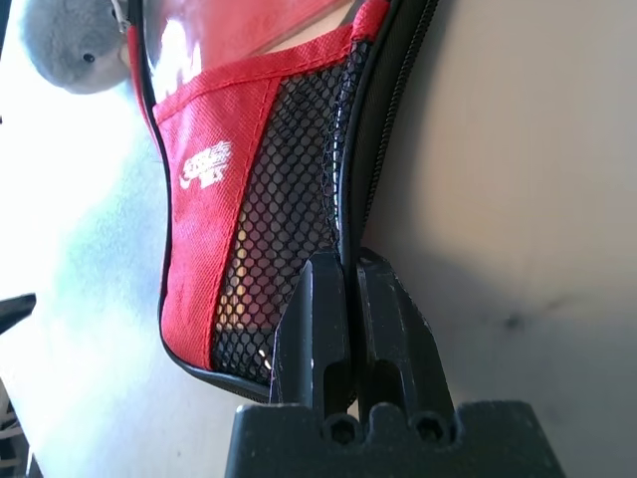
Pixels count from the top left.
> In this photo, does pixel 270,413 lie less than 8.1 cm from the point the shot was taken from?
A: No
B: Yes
B: Yes
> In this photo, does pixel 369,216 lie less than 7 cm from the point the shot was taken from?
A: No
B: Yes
A: No
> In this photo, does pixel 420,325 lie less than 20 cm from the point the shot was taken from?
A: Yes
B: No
A: Yes
